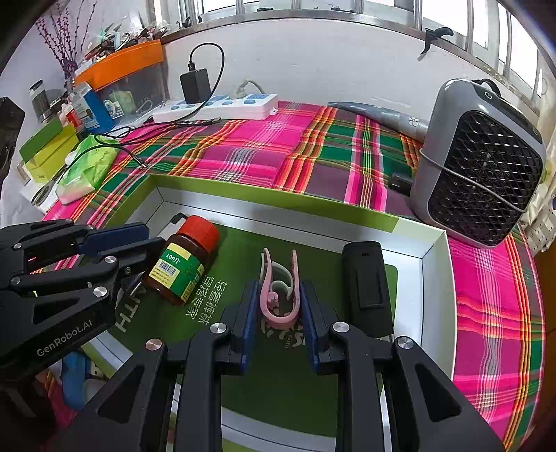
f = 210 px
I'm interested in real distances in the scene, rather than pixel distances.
Input: Distance of the spot at pixel (364, 104) relative to the spot at pixel (322, 267)?
Output: Straight line: 12.5 inches.
Input: Distance of the spot at pixel (114, 355) relative to the spot at pixel (101, 224)?
Output: Straight line: 5.9 inches.
Input: Distance of the spot at pixel (340, 332) relative to the spot at pixel (203, 253)?
Output: Straight line: 3.7 inches.
Input: What's the z-distance of the spot at pixel (364, 104) from the camera?
Output: Somewhere near 11.8 inches.
